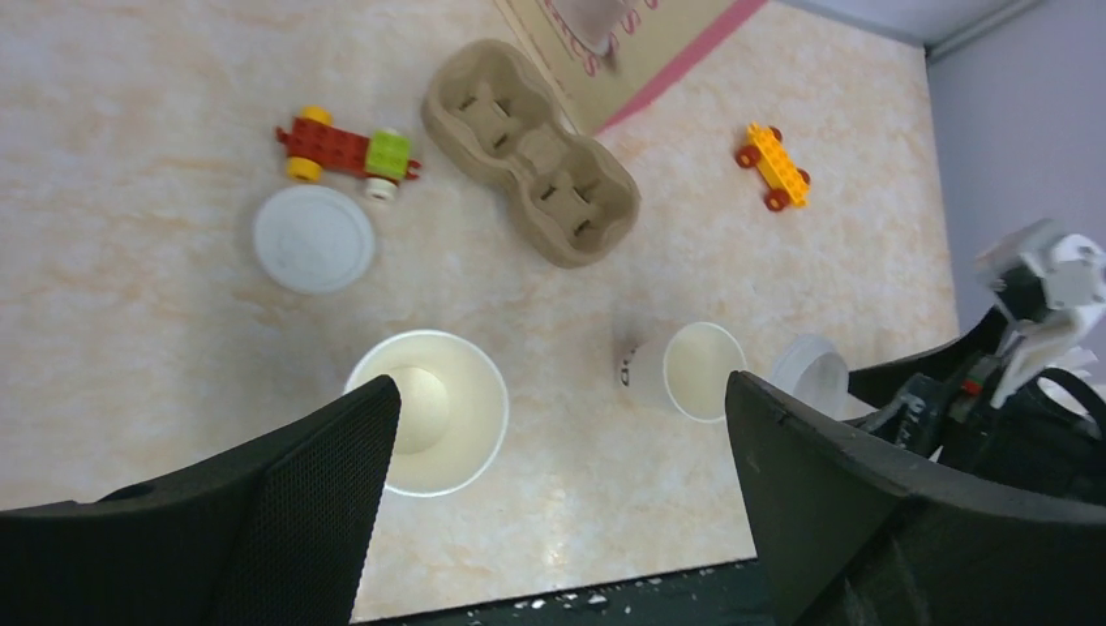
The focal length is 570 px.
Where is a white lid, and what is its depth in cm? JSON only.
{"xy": [312, 228], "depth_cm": 46.6}
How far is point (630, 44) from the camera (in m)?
0.492
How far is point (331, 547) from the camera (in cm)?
10.6
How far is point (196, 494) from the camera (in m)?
0.072
